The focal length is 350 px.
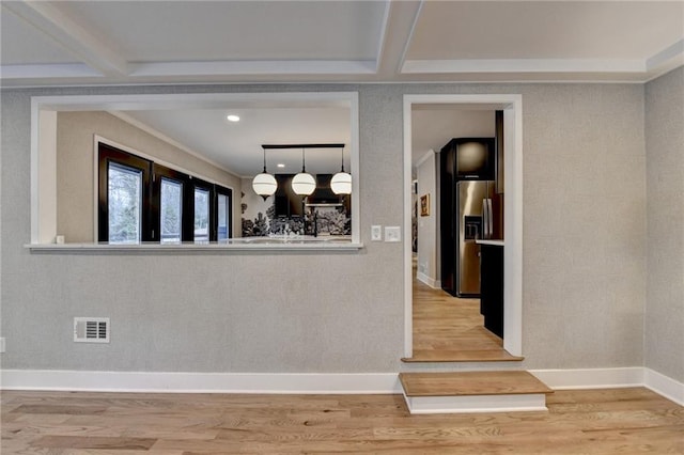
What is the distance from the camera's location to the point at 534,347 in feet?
8.72

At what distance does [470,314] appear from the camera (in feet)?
13.7

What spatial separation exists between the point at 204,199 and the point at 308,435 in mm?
5310

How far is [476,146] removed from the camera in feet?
17.2

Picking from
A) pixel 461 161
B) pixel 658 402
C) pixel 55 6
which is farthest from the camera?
pixel 461 161

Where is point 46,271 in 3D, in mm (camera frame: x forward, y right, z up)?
(2682, -2272, -341)

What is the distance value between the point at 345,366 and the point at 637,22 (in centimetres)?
289

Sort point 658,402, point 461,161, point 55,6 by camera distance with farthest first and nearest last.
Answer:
point 461,161 → point 658,402 → point 55,6

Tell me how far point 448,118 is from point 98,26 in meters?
3.46

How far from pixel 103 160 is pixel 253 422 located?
3023mm

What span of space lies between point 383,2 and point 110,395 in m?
3.20

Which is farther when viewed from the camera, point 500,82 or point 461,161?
point 461,161

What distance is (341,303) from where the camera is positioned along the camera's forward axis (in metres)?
2.65

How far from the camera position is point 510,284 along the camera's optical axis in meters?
2.68

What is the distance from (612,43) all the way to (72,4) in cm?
322

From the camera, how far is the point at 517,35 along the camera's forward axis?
7.09 ft

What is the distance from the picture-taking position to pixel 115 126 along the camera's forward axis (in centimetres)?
380

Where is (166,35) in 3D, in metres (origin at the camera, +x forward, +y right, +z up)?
(2.16, -1.09, 1.19)

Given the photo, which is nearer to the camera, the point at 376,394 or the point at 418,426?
the point at 418,426

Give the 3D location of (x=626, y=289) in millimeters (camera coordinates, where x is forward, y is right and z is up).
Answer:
(2668, 2179, -478)

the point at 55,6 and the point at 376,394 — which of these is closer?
the point at 55,6

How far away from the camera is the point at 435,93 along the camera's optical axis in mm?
2631

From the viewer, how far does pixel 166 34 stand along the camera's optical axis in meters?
2.15
